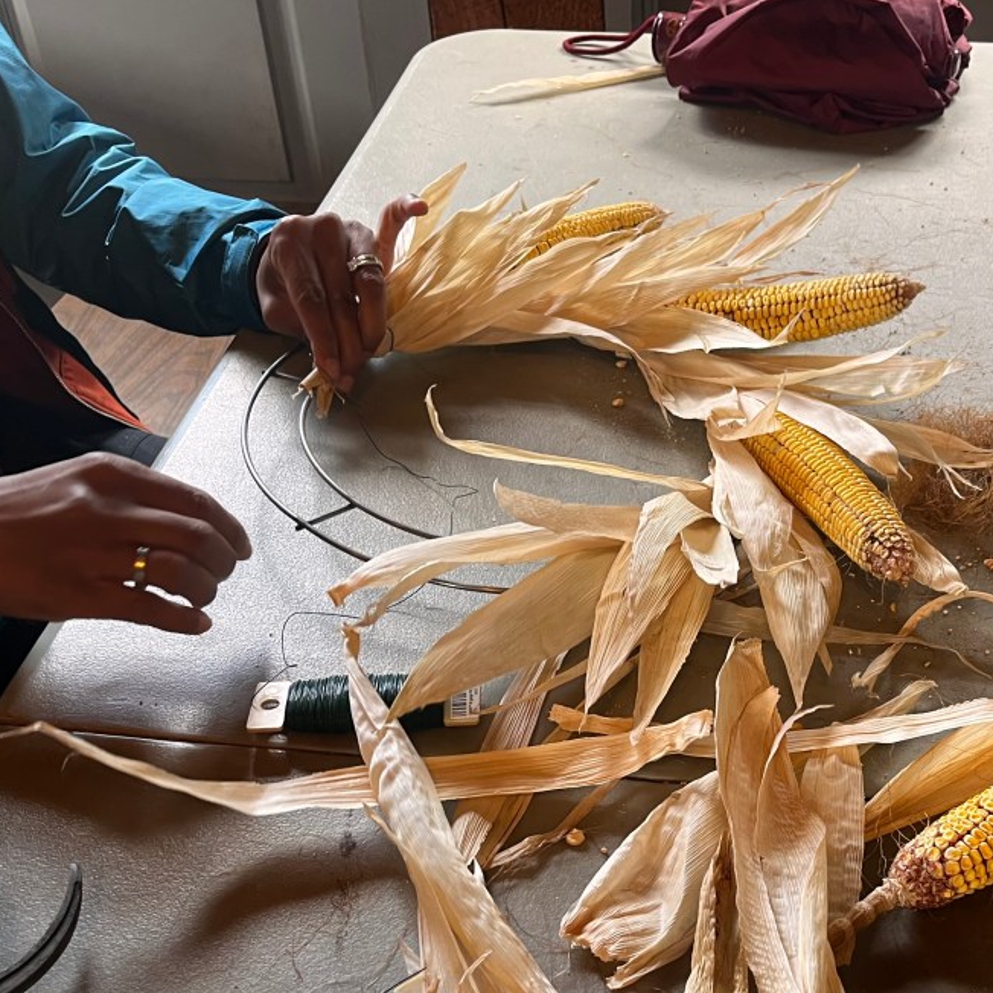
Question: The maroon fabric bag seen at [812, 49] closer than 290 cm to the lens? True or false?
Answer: true

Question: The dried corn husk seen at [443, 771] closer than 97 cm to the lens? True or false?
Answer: true

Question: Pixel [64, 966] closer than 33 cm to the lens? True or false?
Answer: false

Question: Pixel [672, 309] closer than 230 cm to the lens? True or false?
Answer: true

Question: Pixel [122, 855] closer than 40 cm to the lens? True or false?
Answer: false

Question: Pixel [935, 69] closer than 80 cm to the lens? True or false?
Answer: false

